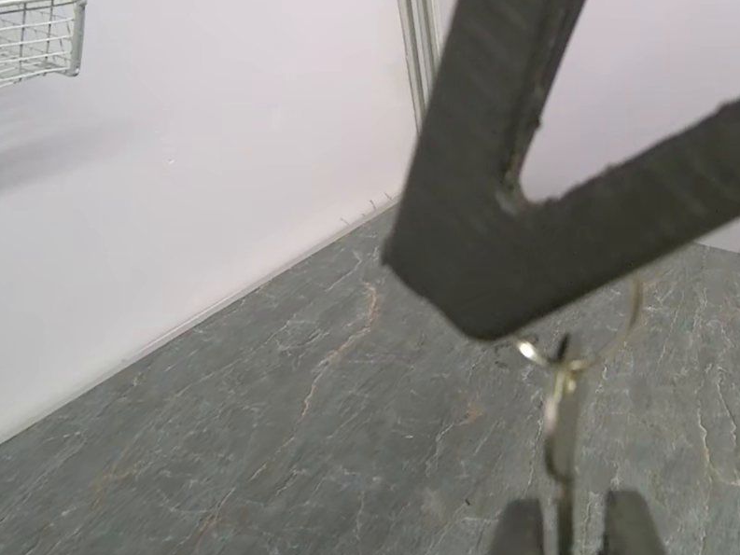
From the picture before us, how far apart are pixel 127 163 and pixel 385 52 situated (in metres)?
0.335

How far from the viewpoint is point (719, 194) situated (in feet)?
0.158

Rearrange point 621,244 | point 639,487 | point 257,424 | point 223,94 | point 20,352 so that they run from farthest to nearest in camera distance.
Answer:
point 223,94
point 20,352
point 257,424
point 639,487
point 621,244

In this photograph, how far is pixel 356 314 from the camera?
0.642 meters

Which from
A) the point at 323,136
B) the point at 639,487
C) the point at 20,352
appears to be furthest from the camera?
the point at 323,136

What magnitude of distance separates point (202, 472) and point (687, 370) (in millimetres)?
366

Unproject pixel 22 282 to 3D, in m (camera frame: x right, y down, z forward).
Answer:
(-0.264, -0.005, 0.620)

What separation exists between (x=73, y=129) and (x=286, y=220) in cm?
23.1

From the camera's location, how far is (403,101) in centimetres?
86.5

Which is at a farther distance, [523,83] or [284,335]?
[284,335]

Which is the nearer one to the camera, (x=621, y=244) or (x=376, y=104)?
(x=621, y=244)

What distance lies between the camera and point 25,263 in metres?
0.619

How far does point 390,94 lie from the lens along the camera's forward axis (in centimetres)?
84.5

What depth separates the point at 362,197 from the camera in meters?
0.851

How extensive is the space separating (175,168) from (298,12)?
0.205 m

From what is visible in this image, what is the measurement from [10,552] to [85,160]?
11.11 inches

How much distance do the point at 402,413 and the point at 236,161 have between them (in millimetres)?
336

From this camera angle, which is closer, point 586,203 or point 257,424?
point 586,203

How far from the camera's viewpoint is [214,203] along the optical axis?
0.714 meters

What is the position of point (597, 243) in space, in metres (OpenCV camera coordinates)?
(0.021, -0.003, 0.055)

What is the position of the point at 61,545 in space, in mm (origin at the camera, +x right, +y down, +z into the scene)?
(-180, 150, 501)

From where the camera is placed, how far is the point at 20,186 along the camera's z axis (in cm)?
60.5

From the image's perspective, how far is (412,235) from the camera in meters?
0.064
